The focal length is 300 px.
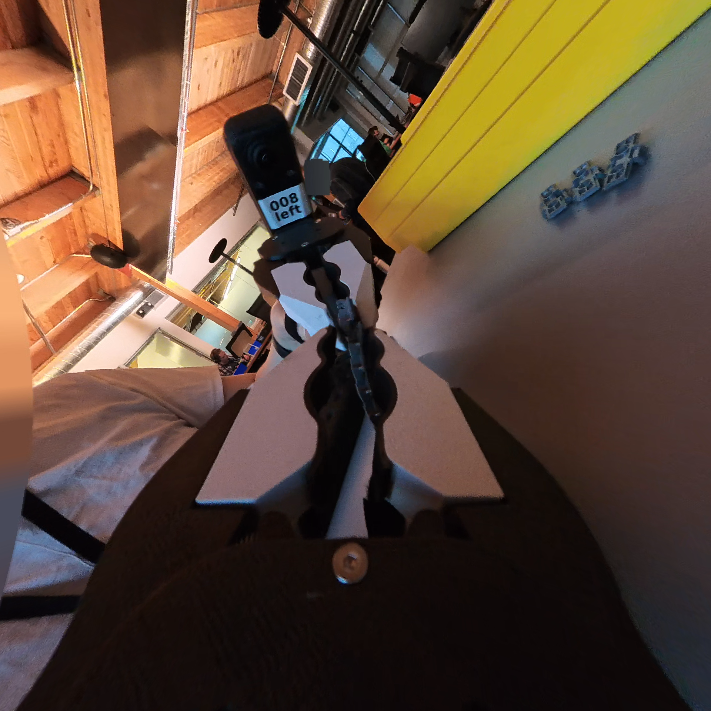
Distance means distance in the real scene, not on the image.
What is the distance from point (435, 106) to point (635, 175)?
16.8 cm

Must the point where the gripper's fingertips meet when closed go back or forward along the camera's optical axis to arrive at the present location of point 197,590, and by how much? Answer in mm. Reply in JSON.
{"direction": "back", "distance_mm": 106}

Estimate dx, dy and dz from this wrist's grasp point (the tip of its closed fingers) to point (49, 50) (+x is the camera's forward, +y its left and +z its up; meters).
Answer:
(2.283, 2.495, 2.478)

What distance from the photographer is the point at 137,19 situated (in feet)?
7.707

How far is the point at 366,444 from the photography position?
0.240m

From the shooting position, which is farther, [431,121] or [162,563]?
[431,121]

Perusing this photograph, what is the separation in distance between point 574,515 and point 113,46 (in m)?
3.956

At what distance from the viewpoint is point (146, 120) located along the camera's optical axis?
298.0 centimetres

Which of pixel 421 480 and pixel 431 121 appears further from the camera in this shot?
pixel 431 121

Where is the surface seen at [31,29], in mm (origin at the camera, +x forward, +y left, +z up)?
(2289, 2484, 2501)

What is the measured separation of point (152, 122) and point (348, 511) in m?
4.276

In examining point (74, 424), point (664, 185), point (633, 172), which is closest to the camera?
point (664, 185)

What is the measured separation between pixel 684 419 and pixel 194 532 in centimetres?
13.4

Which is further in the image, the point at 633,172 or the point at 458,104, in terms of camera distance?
the point at 458,104

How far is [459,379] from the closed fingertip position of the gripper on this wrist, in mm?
81

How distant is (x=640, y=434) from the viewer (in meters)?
0.096

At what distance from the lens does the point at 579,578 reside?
2.04 inches

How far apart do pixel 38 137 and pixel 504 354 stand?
4.487 m

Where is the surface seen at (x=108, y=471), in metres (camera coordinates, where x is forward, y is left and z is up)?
(0.314, 0.261, -0.123)

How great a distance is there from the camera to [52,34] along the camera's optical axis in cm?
236.7

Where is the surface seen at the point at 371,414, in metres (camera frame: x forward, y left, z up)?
(0.149, -0.008, -0.029)

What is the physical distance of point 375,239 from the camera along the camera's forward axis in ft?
9.760

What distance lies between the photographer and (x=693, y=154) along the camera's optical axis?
0.449 ft

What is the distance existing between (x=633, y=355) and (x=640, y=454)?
39mm

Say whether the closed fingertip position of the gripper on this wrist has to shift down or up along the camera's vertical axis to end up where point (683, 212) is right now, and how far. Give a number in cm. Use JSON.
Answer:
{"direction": "up", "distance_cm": 4.7}

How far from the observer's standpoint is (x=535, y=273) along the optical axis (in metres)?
0.184

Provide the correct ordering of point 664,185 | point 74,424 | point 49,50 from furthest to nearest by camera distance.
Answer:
point 49,50, point 74,424, point 664,185
